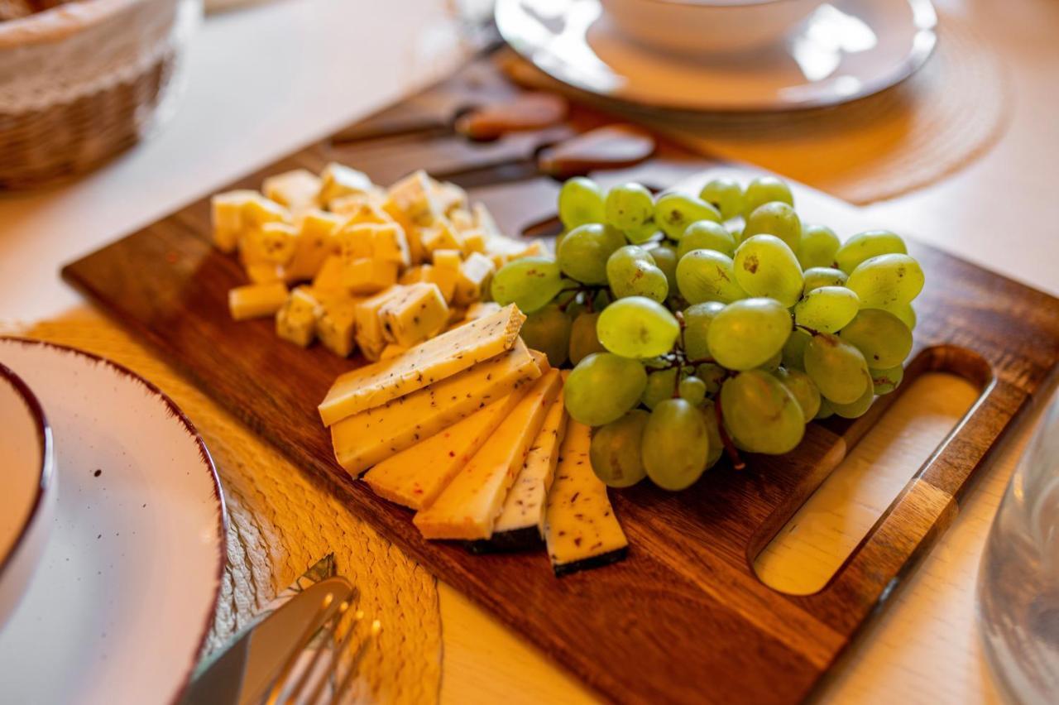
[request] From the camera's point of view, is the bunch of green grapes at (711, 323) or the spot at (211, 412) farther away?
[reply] Farther: the spot at (211, 412)
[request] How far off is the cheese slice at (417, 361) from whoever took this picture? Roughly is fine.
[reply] 47 cm, roughly.
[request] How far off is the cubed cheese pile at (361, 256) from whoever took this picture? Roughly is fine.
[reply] It's about 52 cm away.
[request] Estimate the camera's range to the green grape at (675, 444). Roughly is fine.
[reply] The green grape at (675, 444) sits about 41 cm away.
